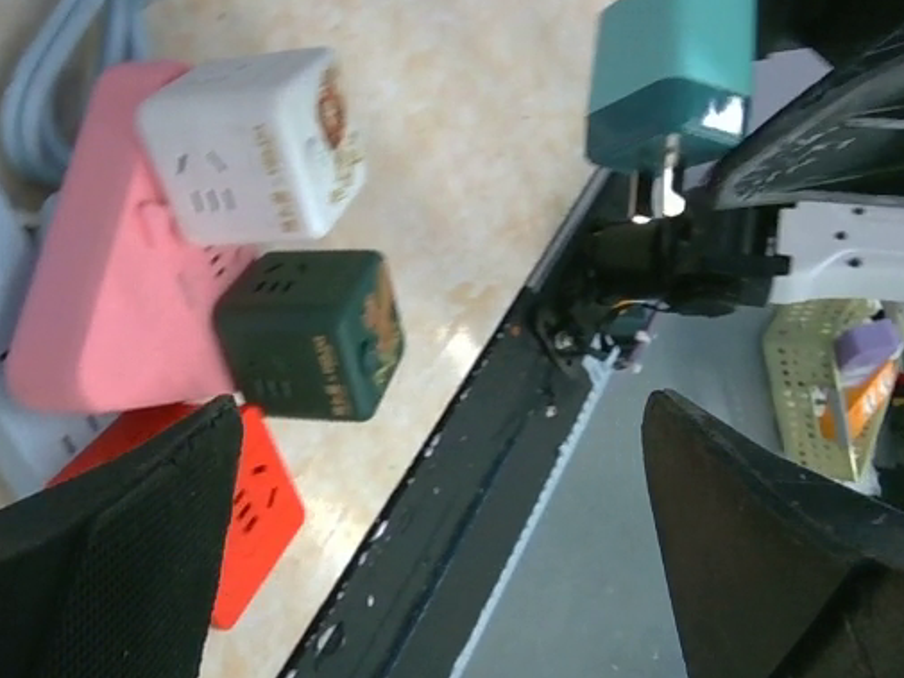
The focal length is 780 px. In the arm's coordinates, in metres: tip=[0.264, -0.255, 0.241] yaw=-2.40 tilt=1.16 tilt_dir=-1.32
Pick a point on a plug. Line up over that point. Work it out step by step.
Plug: pixel (113, 340)
Spot straight below the gripper: (104, 390)
Gap right in the picture: about 0.004 m
Gap up in the picture: about 0.016 m
Picture right, in the arm's axes = (cos(yaw), sin(yaw)) = (cos(-2.40), sin(-2.40)) = (-0.737, -0.675)
Picture up, in the arm's axes = (-sin(yaw), cos(yaw)) = (0.675, -0.737)
Move = gap right * picture right + gap up * picture up = 0.004 * (-0.737, -0.675) + 0.016 * (0.675, -0.737) = (0.008, -0.014) m
Target = tip + move = (0.264, -0.255) + (0.008, -0.014) = (0.272, -0.269) m
Length of the move = sqrt(0.008^2 + (-0.014)^2) = 0.016 m
Lined up before moving (within 0.02 m)? 0.016 < 0.02, so yes
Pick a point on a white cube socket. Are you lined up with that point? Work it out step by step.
White cube socket: pixel (246, 126)
Spot straight below the gripper: (104, 390)
Gap right in the picture: about 0.027 m
Gap up in the picture: about 0.085 m
Picture right, in the arm's axes = (cos(yaw), sin(yaw)) = (cos(-2.40), sin(-2.40)) = (-0.737, -0.675)
Picture up, in the arm's axes = (-sin(yaw), cos(yaw)) = (0.675, -0.737)
Move = gap right * picture right + gap up * picture up = 0.027 * (-0.737, -0.675) + 0.085 * (0.675, -0.737) = (0.037, -0.081) m
Target = tip + move = (0.264, -0.255) + (0.037, -0.081) = (0.301, -0.336) m
Length of the move = sqrt(0.037^2 + (-0.081)^2) = 0.089 m
Lined up (within 0.02 m)? 0.089 >= 0.02, so no
